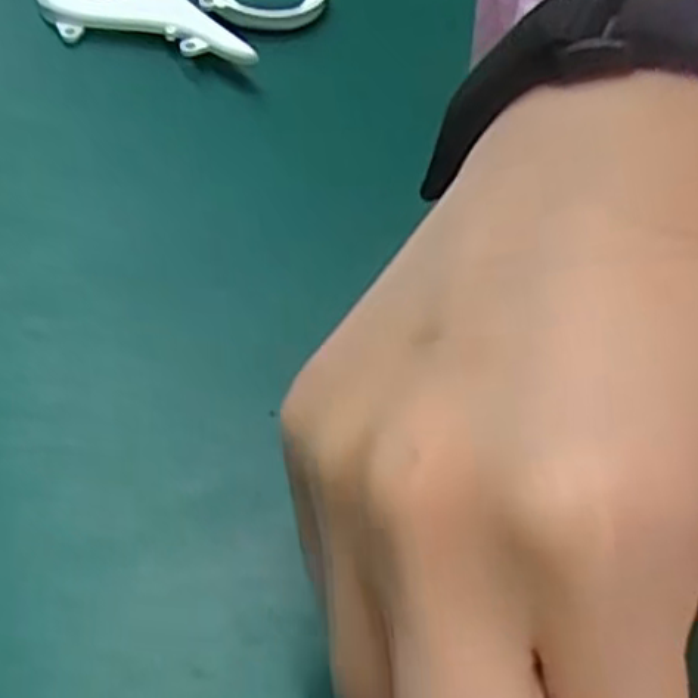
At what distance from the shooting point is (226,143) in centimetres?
46.0

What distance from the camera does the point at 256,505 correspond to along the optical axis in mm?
642

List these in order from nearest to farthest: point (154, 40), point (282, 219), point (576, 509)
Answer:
point (576, 509)
point (154, 40)
point (282, 219)

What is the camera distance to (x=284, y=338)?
568mm

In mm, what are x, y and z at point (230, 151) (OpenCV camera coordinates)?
(-57, -96, 461)

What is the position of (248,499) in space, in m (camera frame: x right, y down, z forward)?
(-0.067, 0.100, 0.641)

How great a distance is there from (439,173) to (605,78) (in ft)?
0.133

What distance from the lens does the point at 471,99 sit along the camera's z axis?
0.600 ft

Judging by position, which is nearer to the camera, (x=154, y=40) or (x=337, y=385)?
(x=337, y=385)

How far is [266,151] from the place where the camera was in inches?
17.53

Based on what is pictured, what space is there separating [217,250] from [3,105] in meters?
0.139

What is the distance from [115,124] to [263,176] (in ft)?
0.266

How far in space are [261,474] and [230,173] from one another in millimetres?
233

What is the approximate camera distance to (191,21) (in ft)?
1.072

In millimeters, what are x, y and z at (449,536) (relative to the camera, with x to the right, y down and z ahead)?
(13, 24, 123)

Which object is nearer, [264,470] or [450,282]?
[450,282]

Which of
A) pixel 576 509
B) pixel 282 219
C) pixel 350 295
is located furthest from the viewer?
pixel 350 295

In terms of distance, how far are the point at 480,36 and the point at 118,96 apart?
0.807 feet

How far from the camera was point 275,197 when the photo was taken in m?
0.478

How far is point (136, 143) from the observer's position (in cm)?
48.4

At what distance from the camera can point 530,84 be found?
0.577ft

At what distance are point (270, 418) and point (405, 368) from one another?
1.528 ft

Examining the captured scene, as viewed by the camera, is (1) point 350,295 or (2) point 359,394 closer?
(2) point 359,394
